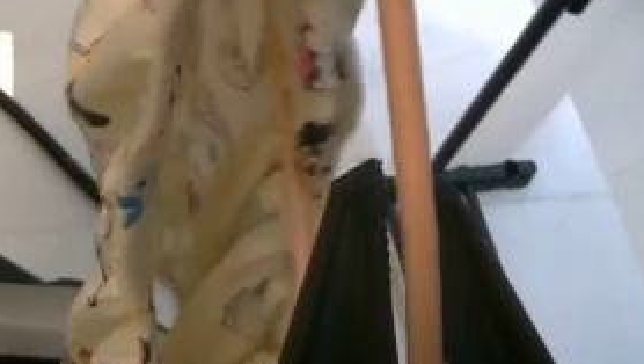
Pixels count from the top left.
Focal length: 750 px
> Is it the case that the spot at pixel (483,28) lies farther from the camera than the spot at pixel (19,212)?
yes
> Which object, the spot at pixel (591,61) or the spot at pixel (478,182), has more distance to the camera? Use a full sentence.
Of the spot at pixel (591,61) and the spot at pixel (478,182), the camera is farther from the spot at pixel (591,61).
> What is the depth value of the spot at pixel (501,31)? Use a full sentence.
The distance from the camera to the spot at pixel (501,31) is 151 centimeters.
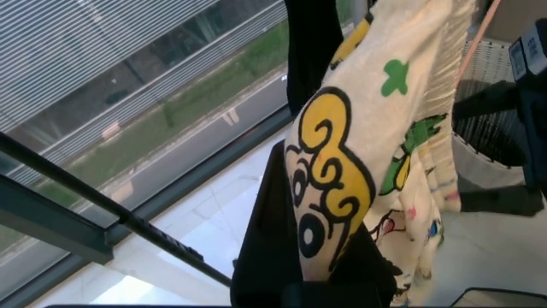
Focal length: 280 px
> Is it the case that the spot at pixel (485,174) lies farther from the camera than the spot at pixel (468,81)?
no
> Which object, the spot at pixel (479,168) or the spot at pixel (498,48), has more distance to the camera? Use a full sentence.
Of the spot at pixel (479,168) and the spot at pixel (498,48), the camera is farther from the spot at pixel (498,48).
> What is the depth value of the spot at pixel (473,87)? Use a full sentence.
The distance from the camera to the spot at pixel (473,87) is 106 centimeters.
